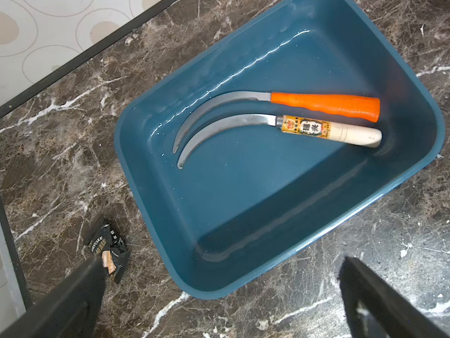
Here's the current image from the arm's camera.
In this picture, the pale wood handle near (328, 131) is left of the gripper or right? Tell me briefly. I'd say right.
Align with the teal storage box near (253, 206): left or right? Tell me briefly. For the teal storage box near (253, 206), it's right.
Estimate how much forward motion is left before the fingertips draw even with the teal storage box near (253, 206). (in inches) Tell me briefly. About 7.7in along the axis.
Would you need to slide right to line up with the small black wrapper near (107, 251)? no
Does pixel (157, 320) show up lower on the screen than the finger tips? Yes.
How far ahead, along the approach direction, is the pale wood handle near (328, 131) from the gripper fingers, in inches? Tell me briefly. Looks like 8.8in.
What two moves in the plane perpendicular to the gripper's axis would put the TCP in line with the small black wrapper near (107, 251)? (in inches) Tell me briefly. It's 6.4in left and 8.0in down.
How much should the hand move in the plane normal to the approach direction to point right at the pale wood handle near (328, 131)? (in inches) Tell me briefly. Move 5.5in right and 2.1in down.
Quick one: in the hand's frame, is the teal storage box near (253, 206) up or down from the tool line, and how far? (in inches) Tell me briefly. The gripper should go 5.9in down.
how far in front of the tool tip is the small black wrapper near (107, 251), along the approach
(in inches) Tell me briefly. Around 6.7in forward.
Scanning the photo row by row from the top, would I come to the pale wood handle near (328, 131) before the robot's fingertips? Yes.
